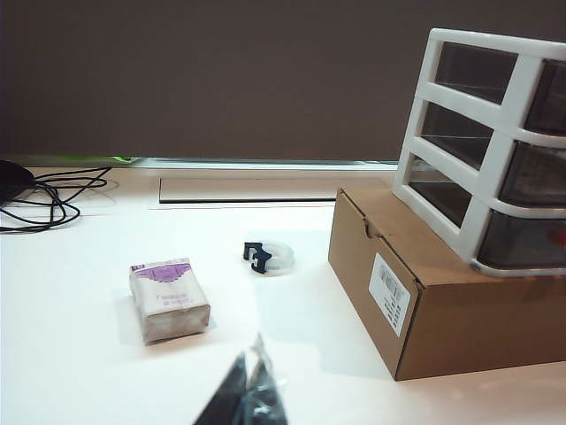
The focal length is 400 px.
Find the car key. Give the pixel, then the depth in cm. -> I can't see the car key here.
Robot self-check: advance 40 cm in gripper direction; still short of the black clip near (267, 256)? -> No
